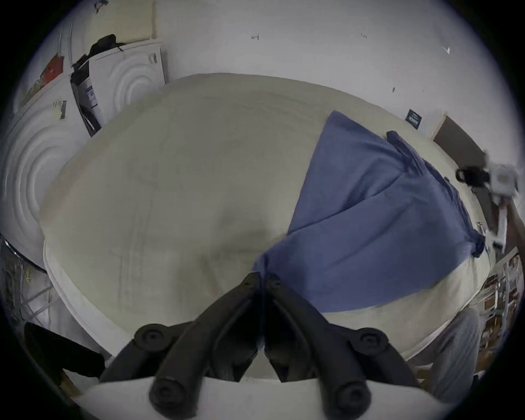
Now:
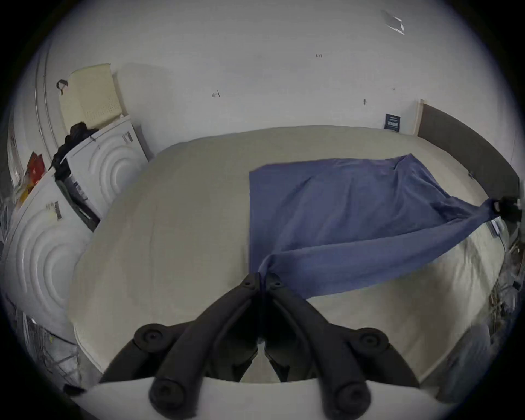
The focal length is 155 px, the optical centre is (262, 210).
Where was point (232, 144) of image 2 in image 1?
[262, 80]
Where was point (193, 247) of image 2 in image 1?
[222, 125]
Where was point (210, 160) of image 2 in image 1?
[241, 84]
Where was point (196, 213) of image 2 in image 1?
[227, 107]
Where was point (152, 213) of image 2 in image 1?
[173, 106]
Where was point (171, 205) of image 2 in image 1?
[196, 102]
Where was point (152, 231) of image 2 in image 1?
[171, 116]
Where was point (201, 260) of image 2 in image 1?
[231, 133]
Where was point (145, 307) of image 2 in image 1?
[141, 175]
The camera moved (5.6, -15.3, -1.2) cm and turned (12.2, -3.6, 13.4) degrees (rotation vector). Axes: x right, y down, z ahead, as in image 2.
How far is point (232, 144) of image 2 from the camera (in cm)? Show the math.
In image 1: (262, 80)
Lens distortion: too large to triangulate
Estimated depth ≈ 68.7 cm
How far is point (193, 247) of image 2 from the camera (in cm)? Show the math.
In image 1: (222, 125)
Lens distortion: too large to triangulate
Estimated depth ≈ 28.6 cm
